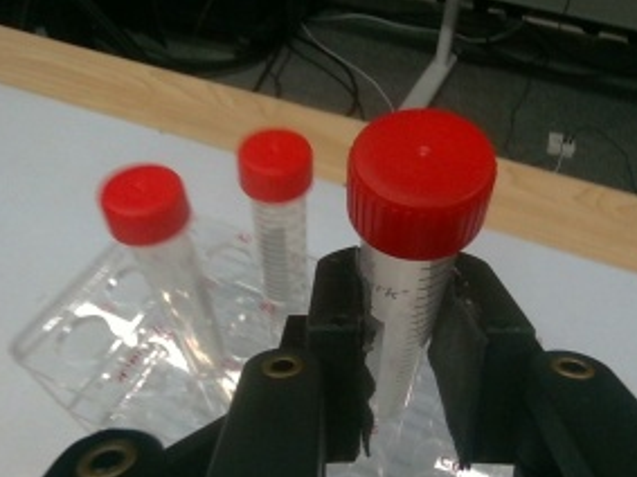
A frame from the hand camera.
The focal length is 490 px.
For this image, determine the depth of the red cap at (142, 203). 11.9 centimeters
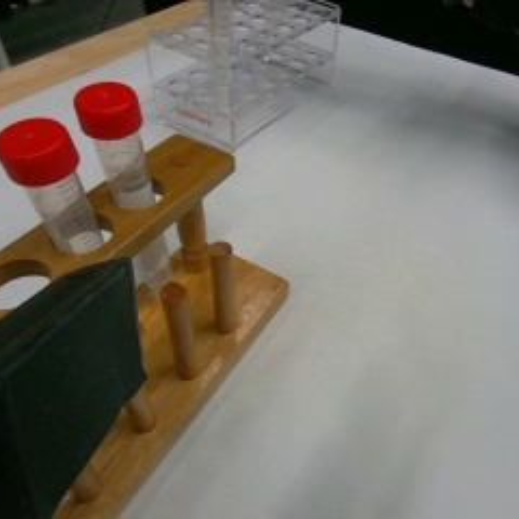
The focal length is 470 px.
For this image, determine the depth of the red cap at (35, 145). 13.7 centimeters
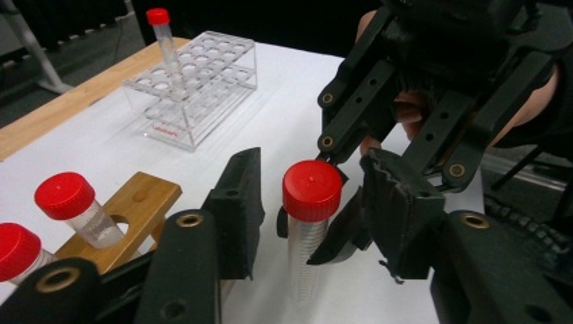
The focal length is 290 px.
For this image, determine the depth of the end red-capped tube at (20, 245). 11.4 centimeters
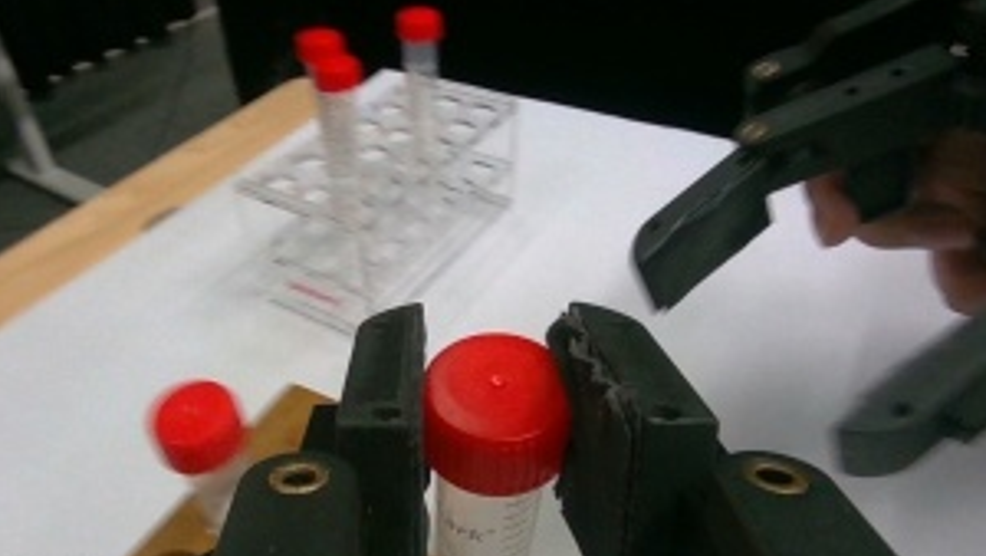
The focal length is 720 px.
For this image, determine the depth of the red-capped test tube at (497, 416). 8.4 centimeters
